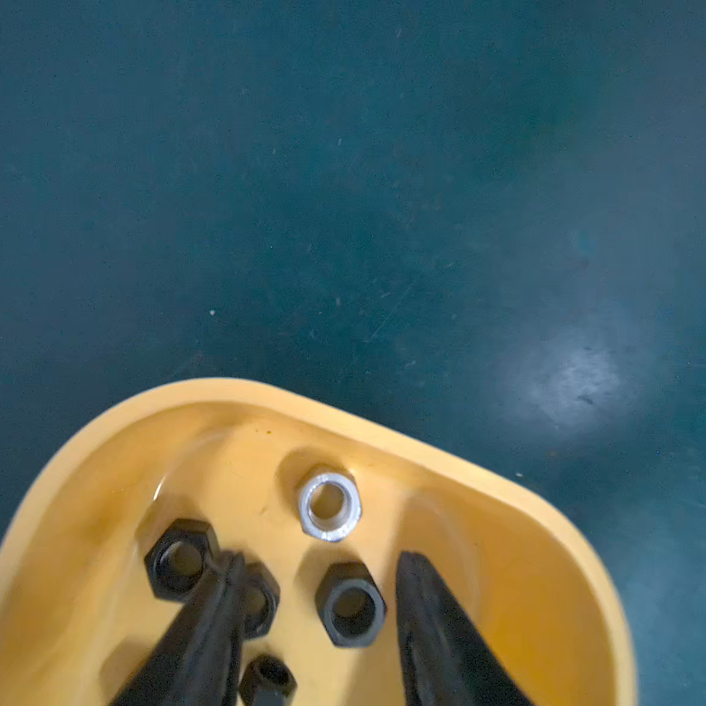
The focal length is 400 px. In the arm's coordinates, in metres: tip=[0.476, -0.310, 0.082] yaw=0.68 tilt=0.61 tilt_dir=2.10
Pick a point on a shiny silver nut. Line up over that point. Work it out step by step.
Shiny silver nut: at (330, 498)
Spot straight below the gripper: (306, 514)
Error right in the picture ≈ 0.010 m
Error up in the picture ≈ 0.003 m
Picture right, in the arm's axes = (cos(yaw), sin(yaw)) = (cos(0.68), sin(0.68)) = (0.778, 0.629)
Picture up, in the arm's axes = (-sin(yaw), cos(yaw)) = (-0.629, 0.778)
Move = error right × picture right + error up × picture up = 0.010 × (0.778, 0.629) + 0.003 × (-0.629, 0.778) = (0.006, 0.009) m
Goal = tip + move = (0.476, -0.310) + (0.006, 0.009) = (0.482, -0.301) m
Length of the move = √(0.006² + 0.009²) = 0.011 m
Lined up before the move (within 0.02 m)? 0.011 < 0.02, so yes
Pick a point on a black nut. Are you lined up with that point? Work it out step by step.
Black nut: at (350, 603)
Spot straight below the gripper: (306, 514)
Error right in the picture ≈ 0.017 m
Error up in the picture ≈ -0.033 m
Picture right, in the arm's axes = (cos(yaw), sin(yaw)) = (cos(0.68), sin(0.68)) = (0.778, 0.629)
Picture up, in the arm's axes = (-sin(yaw), cos(yaw)) = (-0.629, 0.778)
Move = error right × picture right + error up × picture up = 0.017 × (0.778, 0.629) + (-0.033) × (-0.629, 0.778) = (0.034, -0.015) m
Goal = tip + move = (0.476, -0.310) + (0.034, -0.015) = (0.510, -0.325) m
Length of the move = √(0.034² + (-0.015)²) = 0.037 m
Lined up (within 0.02 m)? 0.037 ≥ 0.02, so no
